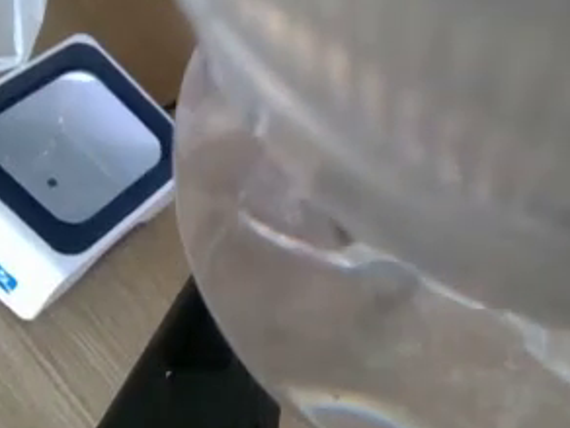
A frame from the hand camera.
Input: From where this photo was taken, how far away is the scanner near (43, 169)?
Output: It's about 33.1 centimetres away.
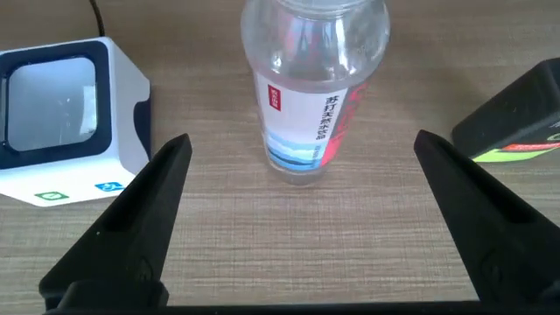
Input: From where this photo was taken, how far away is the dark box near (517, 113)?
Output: It's about 18.6 centimetres away.
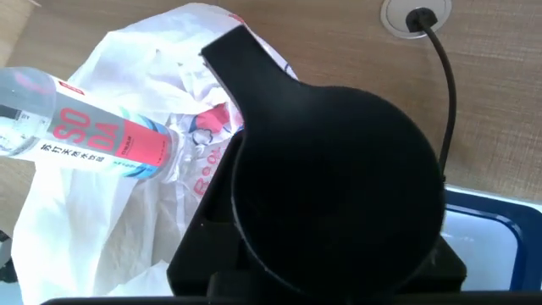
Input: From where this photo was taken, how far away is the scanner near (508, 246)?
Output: It's about 14.5 centimetres away.
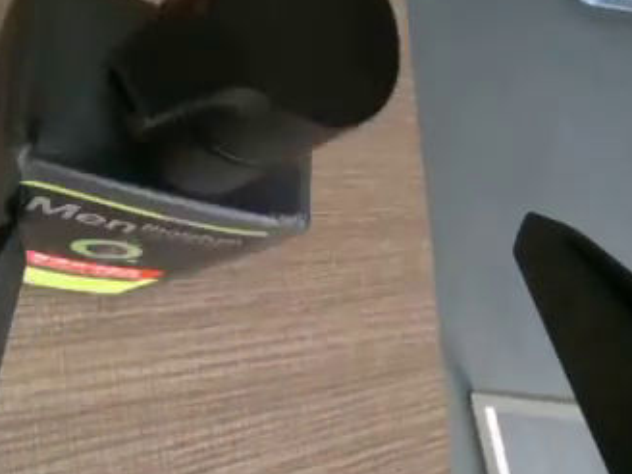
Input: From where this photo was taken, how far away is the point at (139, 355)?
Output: It's about 21.6 centimetres away.
